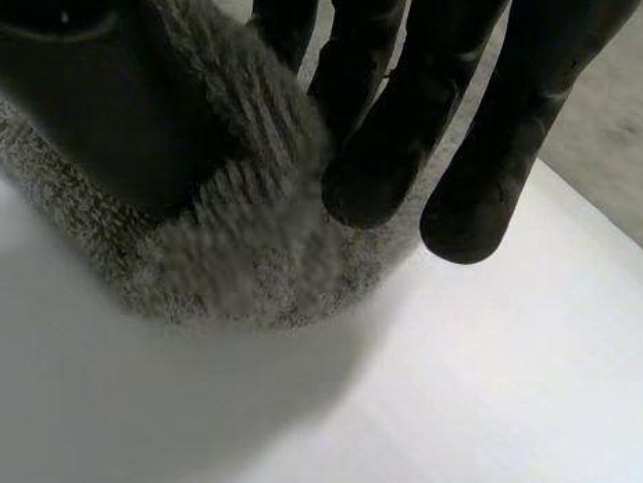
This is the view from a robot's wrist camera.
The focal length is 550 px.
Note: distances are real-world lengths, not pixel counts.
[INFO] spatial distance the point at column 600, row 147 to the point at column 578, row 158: 23 mm
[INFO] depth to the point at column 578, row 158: 603 mm
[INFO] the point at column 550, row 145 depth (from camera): 610 mm
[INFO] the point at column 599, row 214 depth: 562 mm
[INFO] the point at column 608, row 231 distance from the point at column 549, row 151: 116 mm
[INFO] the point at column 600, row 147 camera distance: 591 mm
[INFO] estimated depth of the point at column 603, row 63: 572 mm
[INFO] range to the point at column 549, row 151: 612 mm
